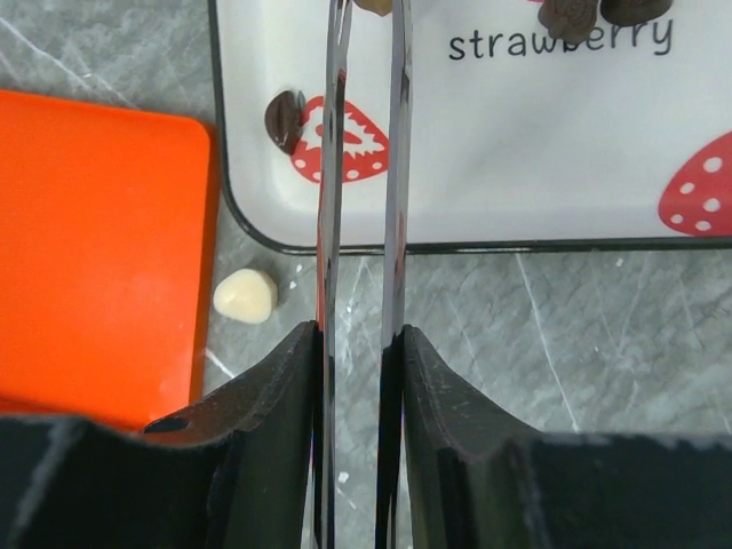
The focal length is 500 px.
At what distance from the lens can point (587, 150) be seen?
0.250 metres

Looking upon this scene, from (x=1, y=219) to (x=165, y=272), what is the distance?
4.49 inches

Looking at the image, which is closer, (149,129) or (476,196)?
(476,196)

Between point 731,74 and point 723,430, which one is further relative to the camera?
point 723,430

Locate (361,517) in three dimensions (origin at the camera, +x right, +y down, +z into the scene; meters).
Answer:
(-0.002, 0.151, 0.304)

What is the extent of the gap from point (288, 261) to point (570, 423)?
185 millimetres

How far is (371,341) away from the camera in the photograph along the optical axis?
0.286 m

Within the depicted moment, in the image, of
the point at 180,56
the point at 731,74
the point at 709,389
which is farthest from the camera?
the point at 180,56

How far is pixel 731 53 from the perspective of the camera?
232mm

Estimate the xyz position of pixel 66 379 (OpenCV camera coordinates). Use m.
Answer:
(-0.194, 0.068, 0.325)

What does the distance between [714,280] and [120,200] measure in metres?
0.334

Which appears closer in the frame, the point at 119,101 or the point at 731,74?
the point at 731,74

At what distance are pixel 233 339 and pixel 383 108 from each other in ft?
0.526

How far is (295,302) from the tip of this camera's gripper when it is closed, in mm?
147

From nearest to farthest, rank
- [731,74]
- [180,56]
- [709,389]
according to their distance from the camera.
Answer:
1. [731,74]
2. [709,389]
3. [180,56]

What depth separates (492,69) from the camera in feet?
0.828

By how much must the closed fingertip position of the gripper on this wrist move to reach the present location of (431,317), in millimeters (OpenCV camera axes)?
(38, 6, 128)

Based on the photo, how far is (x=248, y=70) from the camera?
0.275 metres

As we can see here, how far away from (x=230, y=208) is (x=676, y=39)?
0.242 metres

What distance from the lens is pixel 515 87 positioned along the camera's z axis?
252 mm

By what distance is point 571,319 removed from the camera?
10.40 inches

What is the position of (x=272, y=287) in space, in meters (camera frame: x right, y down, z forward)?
(-0.052, 0.007, 0.279)

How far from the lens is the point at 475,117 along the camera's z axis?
0.845ft

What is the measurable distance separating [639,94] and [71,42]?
31.5 centimetres

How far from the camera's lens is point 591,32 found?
0.242 m

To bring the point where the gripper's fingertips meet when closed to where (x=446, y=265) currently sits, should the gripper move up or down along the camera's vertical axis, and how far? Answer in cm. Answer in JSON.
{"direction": "up", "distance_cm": 2.3}

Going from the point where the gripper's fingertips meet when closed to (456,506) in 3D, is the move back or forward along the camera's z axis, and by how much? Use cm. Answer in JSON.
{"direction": "back", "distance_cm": 9.8}
